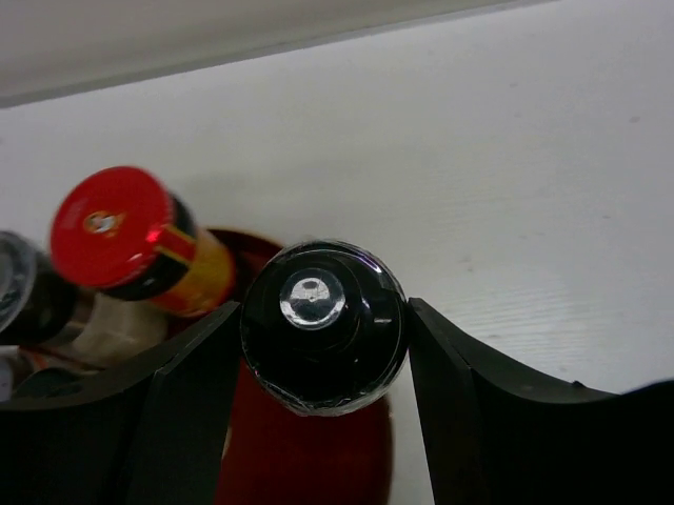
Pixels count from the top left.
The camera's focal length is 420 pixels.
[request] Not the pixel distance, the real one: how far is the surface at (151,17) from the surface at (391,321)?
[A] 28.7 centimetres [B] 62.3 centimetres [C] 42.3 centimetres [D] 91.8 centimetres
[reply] [C]
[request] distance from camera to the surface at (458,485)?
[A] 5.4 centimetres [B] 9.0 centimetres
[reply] [B]
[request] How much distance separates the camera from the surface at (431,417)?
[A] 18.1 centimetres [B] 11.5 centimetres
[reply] [B]
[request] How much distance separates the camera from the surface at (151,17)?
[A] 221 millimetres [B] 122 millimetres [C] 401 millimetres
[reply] [C]
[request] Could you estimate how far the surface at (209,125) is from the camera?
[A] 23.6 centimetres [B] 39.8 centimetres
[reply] [B]
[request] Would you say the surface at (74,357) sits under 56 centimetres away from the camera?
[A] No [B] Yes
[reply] [B]
